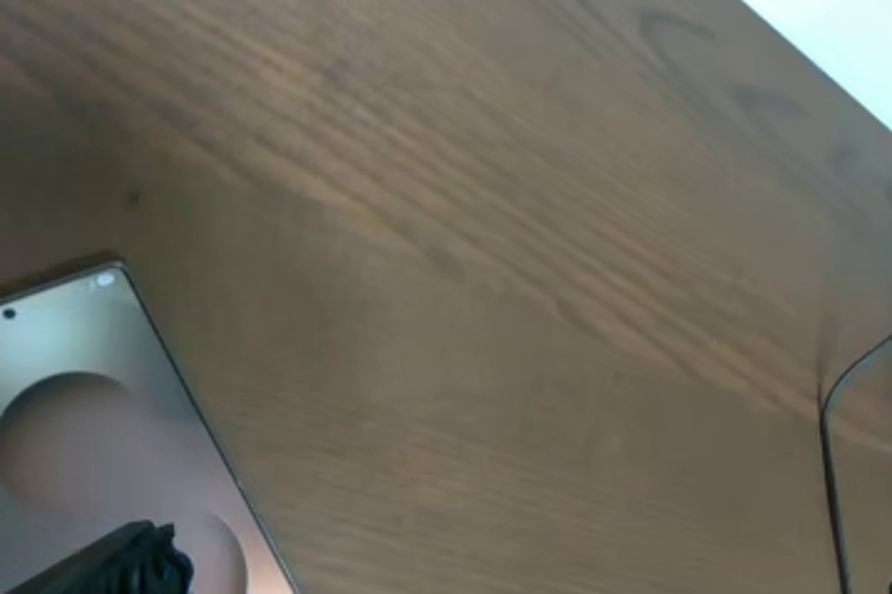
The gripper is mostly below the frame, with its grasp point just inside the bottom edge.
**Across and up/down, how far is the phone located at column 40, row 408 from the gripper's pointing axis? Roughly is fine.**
left: 7 in, down: 3 in

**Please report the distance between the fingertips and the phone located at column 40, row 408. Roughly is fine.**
9 in

